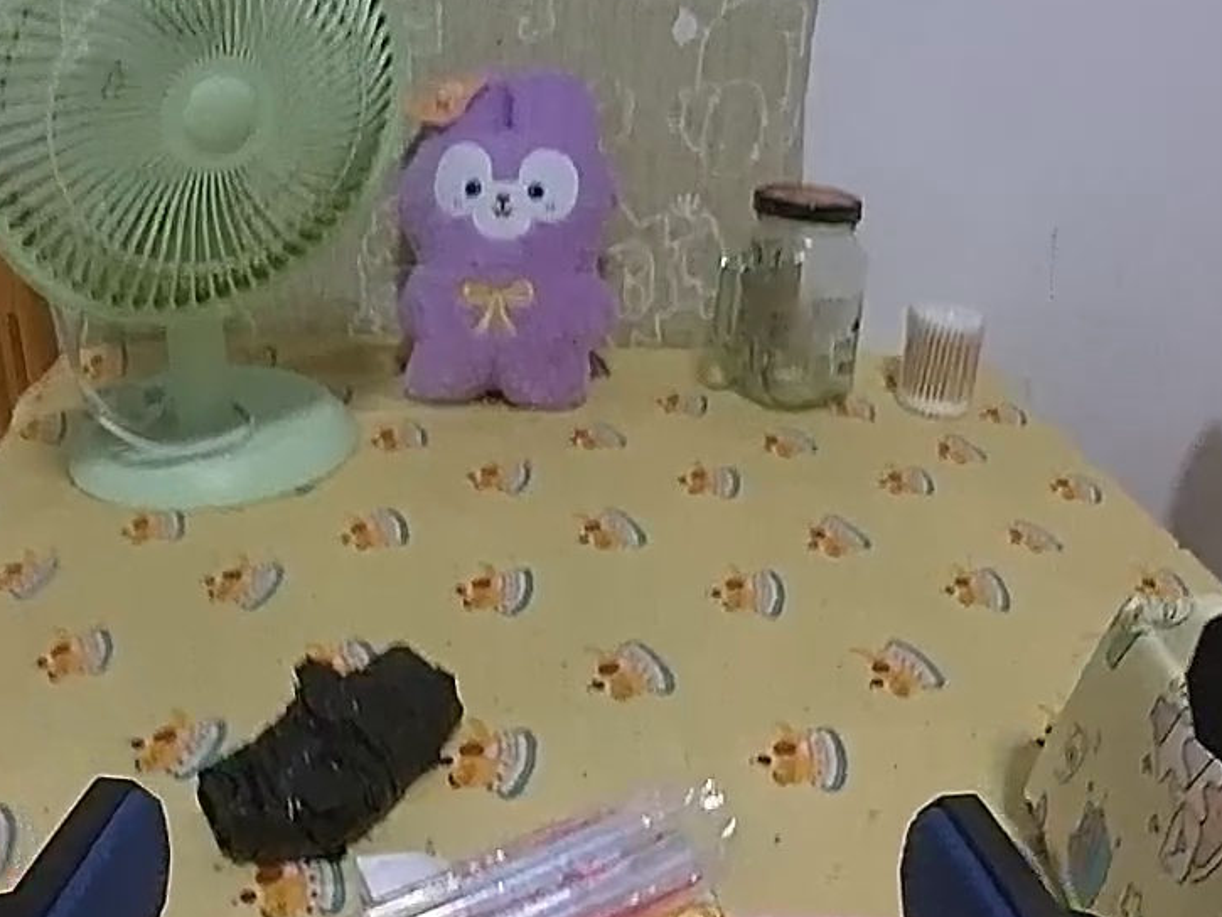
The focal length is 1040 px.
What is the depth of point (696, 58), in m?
0.670
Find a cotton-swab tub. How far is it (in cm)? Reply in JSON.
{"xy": [941, 361], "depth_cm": 66.2}
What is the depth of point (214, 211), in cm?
43.0
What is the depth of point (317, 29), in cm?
43.0
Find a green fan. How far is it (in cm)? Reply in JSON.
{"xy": [181, 176], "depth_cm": 41.1}
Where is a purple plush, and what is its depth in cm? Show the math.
Location: (501, 243)
Opposite edges: (405, 240), (609, 237)
Size in pixels = sqrt((609 - 405)^2 + (240 - 237)^2) = 204 px
Actual size ≈ 13.0 cm
Distance = focal length * actual size / size in pixels = 1040 * 13.0 / 204 = 66.3 cm
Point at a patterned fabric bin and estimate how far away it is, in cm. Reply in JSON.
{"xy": [1194, 850], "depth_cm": 22.2}
